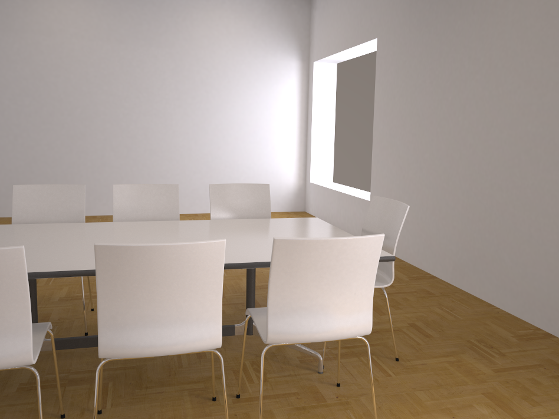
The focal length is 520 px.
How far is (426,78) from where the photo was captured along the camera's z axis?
16.6ft

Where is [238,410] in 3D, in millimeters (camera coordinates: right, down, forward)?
(-197, 967, 2544)

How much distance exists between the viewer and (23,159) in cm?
763

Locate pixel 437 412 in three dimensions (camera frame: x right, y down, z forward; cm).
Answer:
(77, 99, 256)

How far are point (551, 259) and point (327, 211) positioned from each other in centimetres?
440

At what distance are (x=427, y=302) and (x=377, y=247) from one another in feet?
7.46

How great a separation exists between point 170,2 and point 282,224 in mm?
5664

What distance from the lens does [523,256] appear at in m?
3.83

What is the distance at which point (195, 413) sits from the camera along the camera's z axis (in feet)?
8.23

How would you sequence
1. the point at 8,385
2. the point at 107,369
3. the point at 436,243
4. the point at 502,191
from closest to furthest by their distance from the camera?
the point at 8,385 → the point at 107,369 → the point at 502,191 → the point at 436,243

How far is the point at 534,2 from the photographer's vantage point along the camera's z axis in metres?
3.66

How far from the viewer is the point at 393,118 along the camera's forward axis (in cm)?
575

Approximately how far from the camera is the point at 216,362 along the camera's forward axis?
3.05 meters

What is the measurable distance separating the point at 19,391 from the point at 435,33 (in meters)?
4.40

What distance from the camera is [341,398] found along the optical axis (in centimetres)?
267

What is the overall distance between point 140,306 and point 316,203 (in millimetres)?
6399

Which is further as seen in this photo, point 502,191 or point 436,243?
point 436,243

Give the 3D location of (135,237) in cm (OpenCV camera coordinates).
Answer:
(-82, 16, 298)

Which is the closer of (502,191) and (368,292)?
(368,292)

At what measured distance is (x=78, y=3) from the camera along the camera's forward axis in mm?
7503

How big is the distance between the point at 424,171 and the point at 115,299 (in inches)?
151

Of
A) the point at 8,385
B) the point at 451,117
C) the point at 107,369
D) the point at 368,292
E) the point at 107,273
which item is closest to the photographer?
the point at 107,273

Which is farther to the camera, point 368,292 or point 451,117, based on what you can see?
point 451,117
